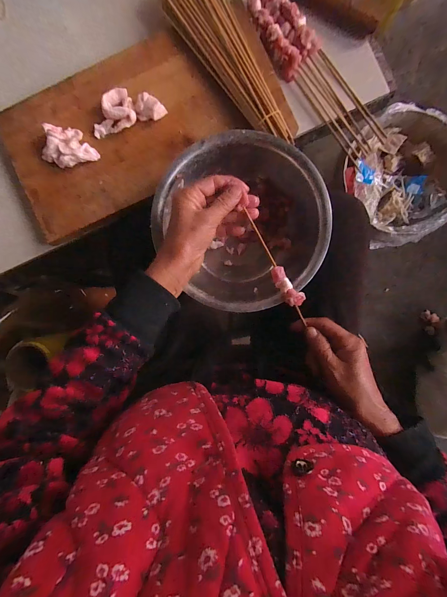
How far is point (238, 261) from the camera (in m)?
0.333
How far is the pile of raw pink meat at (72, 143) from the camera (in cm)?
37.3
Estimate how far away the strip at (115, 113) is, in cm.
37.4
